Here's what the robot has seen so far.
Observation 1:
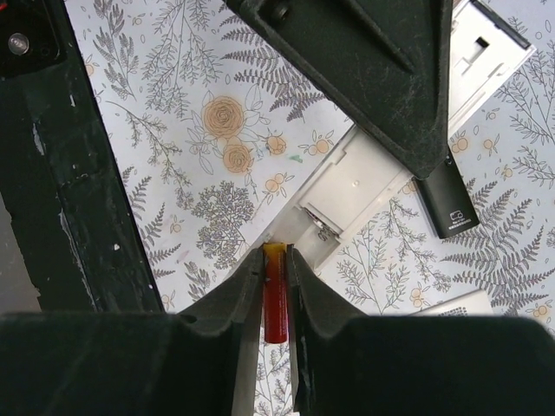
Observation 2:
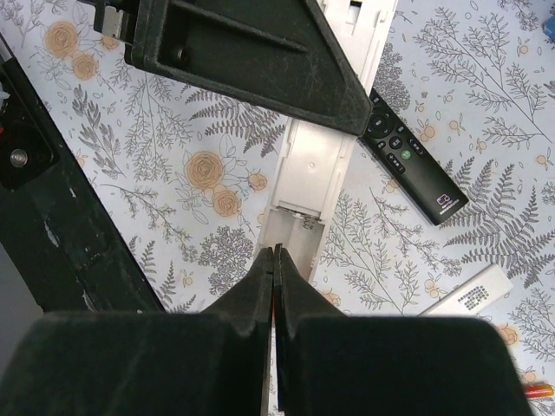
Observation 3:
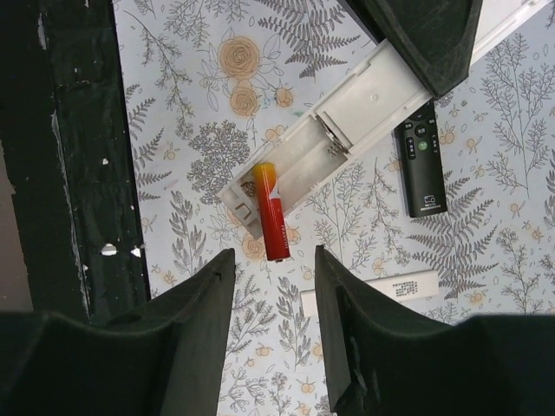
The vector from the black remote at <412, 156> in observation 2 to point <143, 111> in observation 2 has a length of 28 cm.
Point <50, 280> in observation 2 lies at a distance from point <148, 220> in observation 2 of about 13 cm.
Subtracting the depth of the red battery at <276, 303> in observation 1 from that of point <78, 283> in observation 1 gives 20 cm.
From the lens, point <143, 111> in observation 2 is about 36 cm away.
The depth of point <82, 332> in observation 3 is 4 cm.
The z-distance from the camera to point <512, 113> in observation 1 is 32 cm.
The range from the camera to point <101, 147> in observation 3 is 34 cm.
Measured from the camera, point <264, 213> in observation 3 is 15 cm away.
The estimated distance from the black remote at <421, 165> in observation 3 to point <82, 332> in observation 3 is 35 cm.
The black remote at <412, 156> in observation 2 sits 32 cm from the camera.
